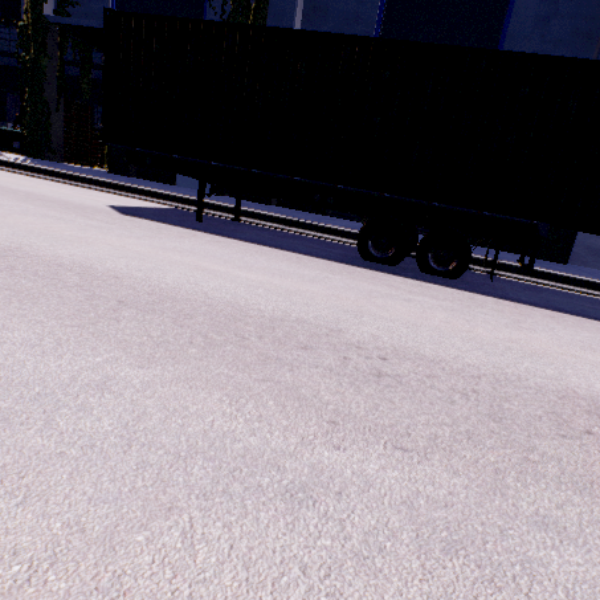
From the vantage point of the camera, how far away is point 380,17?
13687mm

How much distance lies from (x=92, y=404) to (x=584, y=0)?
52.3 ft

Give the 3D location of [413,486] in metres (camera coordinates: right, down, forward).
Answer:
(0.45, 0.73, 1.59)

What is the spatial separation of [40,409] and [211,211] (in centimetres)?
992

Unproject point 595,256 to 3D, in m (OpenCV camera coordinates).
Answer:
(10.75, -1.56, 14.58)

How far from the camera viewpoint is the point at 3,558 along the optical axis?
1.12 metres

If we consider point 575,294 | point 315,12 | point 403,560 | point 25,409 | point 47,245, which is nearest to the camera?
point 403,560

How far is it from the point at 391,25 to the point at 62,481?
1579 centimetres

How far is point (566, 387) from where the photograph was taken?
2.90 m

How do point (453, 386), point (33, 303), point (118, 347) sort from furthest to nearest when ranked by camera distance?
1. point (33, 303)
2. point (453, 386)
3. point (118, 347)

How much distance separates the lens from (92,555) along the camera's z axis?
3.76ft

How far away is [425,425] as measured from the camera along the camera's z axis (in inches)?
81.4

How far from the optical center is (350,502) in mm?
1459

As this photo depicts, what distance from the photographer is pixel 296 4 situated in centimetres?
1400

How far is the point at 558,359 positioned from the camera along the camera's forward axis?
354cm

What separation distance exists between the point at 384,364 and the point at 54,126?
2038 centimetres

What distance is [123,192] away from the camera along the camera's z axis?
12.1m

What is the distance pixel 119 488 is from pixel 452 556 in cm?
109

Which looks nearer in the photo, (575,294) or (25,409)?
(25,409)

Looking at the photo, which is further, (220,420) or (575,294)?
(575,294)

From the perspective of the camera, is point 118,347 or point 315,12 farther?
point 315,12

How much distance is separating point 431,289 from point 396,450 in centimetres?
442

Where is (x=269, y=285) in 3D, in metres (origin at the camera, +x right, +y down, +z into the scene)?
(-0.30, -0.14, 4.53)
